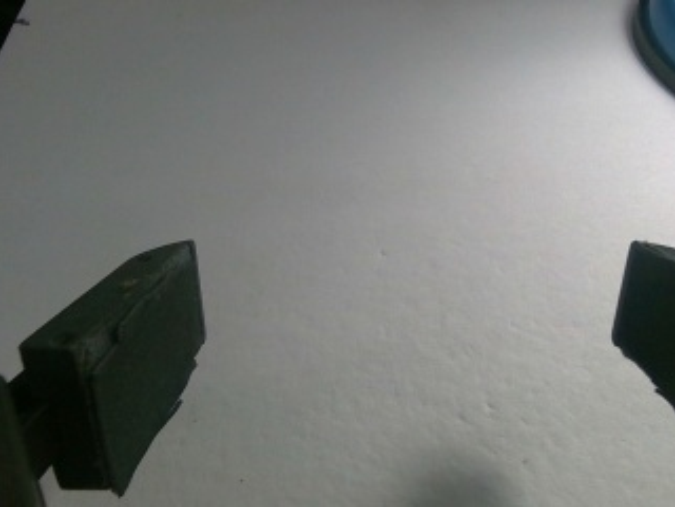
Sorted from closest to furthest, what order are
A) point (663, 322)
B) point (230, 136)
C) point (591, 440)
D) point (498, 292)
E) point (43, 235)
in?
point (663, 322), point (591, 440), point (498, 292), point (43, 235), point (230, 136)

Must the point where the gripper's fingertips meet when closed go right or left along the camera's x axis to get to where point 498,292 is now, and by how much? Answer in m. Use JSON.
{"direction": "right", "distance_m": 0.032}

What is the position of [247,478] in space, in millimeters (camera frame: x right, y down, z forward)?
(-21, 53, 108)

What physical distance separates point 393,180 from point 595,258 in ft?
0.229

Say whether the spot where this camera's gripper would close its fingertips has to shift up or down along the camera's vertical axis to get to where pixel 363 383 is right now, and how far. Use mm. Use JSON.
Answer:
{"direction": "down", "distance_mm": 32}

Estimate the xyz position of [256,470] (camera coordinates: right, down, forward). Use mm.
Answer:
(-19, 51, 109)

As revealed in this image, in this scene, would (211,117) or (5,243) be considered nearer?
(5,243)

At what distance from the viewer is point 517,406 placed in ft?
0.374

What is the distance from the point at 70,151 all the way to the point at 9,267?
0.052 meters

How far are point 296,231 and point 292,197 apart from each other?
0.58 inches

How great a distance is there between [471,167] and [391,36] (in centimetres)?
8.8

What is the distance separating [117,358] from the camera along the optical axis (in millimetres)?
63

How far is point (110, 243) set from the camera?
0.492ft

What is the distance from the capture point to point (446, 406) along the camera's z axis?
0.115 meters

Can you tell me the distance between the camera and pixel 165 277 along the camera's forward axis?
7.7 cm

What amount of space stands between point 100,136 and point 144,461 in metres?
0.125

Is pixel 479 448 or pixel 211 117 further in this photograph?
pixel 211 117

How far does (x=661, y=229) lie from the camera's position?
0.468ft

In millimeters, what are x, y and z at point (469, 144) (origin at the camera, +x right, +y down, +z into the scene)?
(49, -40, 168)

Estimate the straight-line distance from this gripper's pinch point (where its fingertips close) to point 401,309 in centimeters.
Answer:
2.5

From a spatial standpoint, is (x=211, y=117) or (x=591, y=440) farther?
(x=211, y=117)

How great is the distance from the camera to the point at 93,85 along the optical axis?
0.199 meters

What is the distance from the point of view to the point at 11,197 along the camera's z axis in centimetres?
16.4

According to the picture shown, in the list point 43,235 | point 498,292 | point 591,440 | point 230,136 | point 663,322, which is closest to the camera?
point 663,322

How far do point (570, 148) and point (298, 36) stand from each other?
5.14 inches

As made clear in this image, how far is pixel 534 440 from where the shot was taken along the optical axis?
0.358 ft

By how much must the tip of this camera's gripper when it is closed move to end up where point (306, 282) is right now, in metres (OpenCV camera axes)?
(-0.025, 0.006, 0.027)
